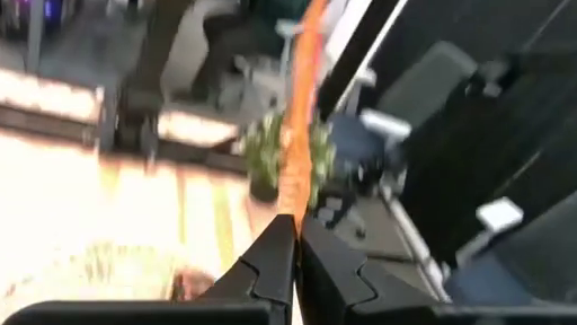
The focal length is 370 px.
How much further away from here is the surface at (x=575, y=9) than the surface at (x=41, y=187), in metres? No need to be exact.
1.4 m
Depth order question: does the surface at (x=159, y=115) come after the surface at (x=499, y=220) going away from the camera?
no
Camera-wise, the surface at (x=185, y=100) or the surface at (x=521, y=17), which is closer?
the surface at (x=521, y=17)
From the camera, how far is the surface at (x=187, y=155), in metres? No need to be exact.
0.8 m
How far is the surface at (x=575, y=9) located from the surface at (x=185, y=100), in metres? No need to be exact.
2.4 m
Measure the straight-line distance from the surface at (x=41, y=187) to the surface at (x=499, y=220). (in metres) No need to be exact.
1.5 m
